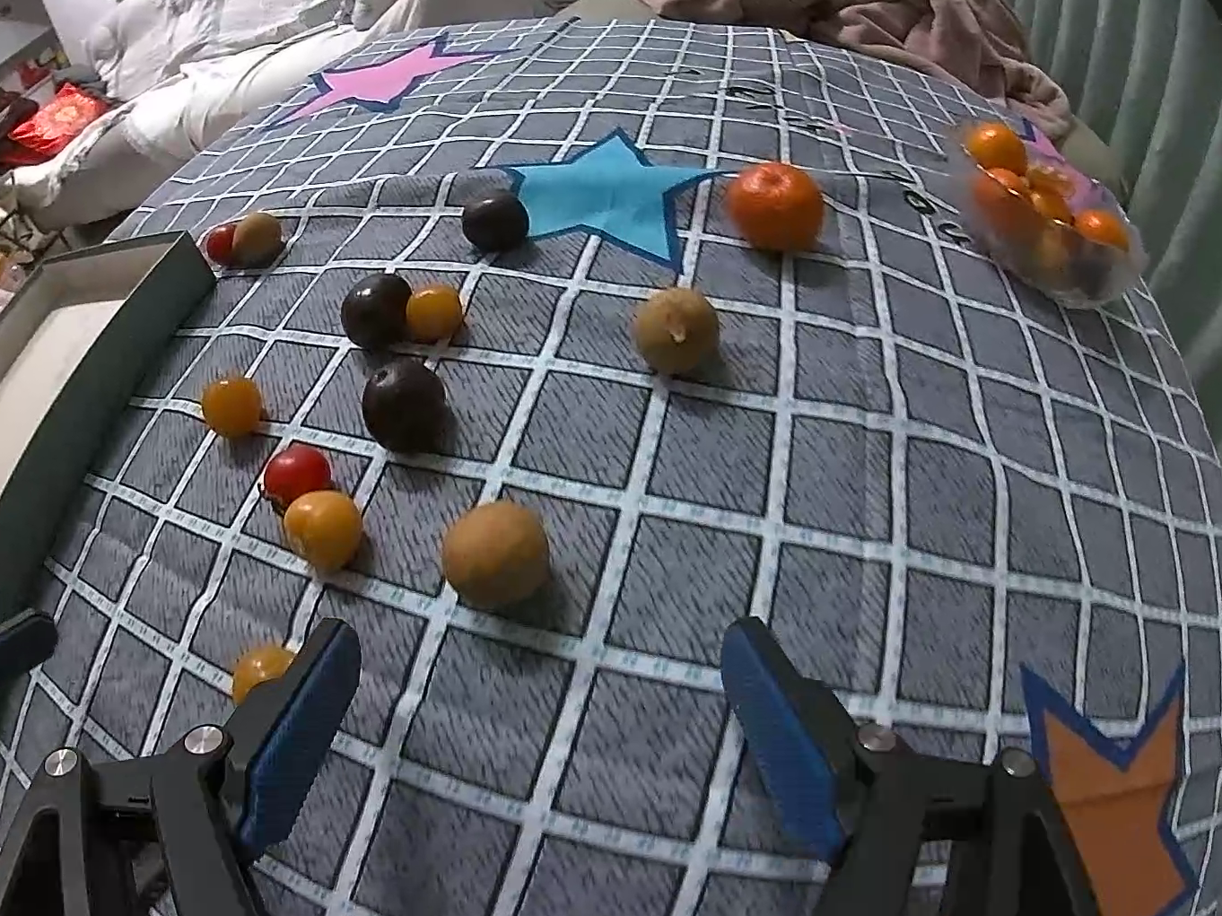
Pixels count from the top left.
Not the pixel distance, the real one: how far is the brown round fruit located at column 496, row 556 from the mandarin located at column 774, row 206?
163 mm

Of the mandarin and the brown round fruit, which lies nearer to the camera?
the brown round fruit

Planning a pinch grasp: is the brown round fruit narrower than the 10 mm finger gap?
no

